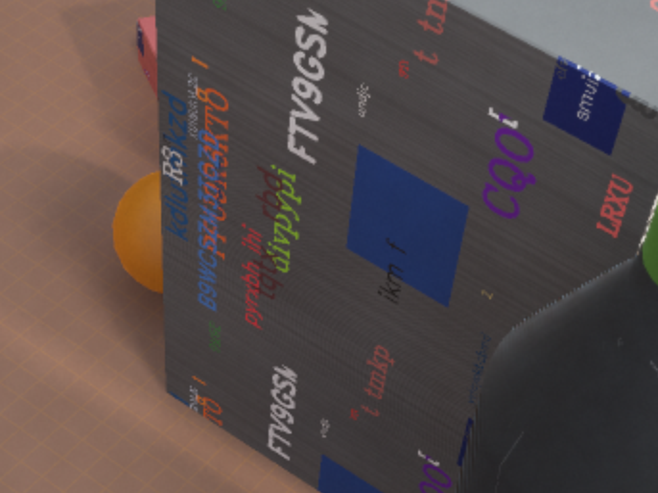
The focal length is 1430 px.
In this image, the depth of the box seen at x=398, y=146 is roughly eighteen inches.
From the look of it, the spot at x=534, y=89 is sixteen inches from the camera.
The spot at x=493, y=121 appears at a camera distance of seventeen inches.
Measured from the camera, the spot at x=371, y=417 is twenty-two inches away.
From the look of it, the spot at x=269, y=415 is twenty-four inches from the camera.
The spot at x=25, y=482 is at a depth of twenty-five inches.
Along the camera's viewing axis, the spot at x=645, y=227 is sixteen inches out.
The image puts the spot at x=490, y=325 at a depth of nineteen inches.
